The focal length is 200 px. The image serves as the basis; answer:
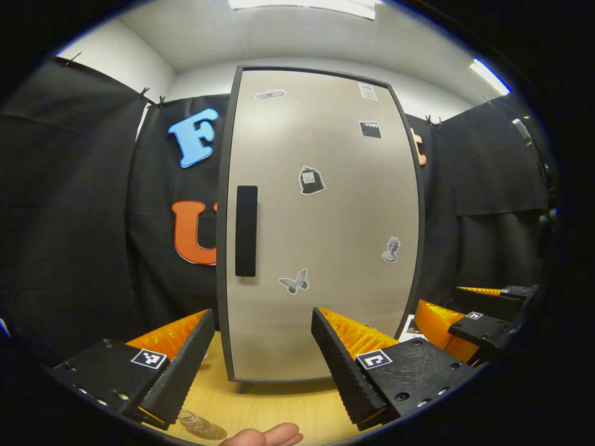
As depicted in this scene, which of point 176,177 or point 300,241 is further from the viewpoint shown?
point 176,177

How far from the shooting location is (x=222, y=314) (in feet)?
0.952

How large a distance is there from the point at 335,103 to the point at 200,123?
28.65 inches

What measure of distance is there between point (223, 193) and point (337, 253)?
216 mm

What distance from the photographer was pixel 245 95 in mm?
312

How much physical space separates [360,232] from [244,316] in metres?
0.256

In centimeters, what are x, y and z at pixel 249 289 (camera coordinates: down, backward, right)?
(12.4, -29.9, -7.6)

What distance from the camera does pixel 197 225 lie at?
709 mm

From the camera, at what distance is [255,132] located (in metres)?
0.312

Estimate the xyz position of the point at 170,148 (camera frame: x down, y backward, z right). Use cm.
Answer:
(-40.6, -72.4, -57.9)

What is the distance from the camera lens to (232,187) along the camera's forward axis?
0.300 metres

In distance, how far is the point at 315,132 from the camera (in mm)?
327

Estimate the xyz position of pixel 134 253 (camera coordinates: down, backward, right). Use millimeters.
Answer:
(155, -646, -712)

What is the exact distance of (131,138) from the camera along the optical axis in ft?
1.971

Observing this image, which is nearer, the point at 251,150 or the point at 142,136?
the point at 251,150

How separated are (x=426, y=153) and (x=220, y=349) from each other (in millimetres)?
1512

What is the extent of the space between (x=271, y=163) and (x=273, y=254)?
16.8 cm

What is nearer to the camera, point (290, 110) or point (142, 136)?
point (290, 110)

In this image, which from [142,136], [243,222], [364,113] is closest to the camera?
[243,222]

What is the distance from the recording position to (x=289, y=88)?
1.076 feet

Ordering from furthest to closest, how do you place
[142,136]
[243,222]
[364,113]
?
[142,136], [364,113], [243,222]

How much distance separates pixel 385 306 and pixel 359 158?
0.320 metres

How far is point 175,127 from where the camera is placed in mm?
729
